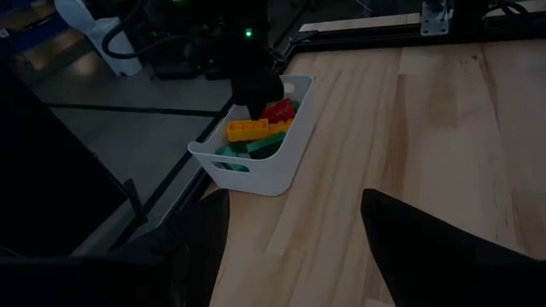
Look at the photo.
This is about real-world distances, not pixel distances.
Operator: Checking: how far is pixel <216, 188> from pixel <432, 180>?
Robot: Pixel <216, 188> and pixel <432, 180> sit about 1 foot from each other.
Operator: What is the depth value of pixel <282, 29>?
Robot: The camera is separated from pixel <282, 29> by 11 feet.
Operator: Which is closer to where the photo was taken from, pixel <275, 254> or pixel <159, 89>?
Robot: Pixel <275, 254> and pixel <159, 89> differ in depth, and the closer of them is pixel <275, 254>.
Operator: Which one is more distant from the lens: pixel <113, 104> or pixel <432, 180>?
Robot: Measured from the camera, the farther of pixel <113, 104> and pixel <432, 180> is pixel <113, 104>.
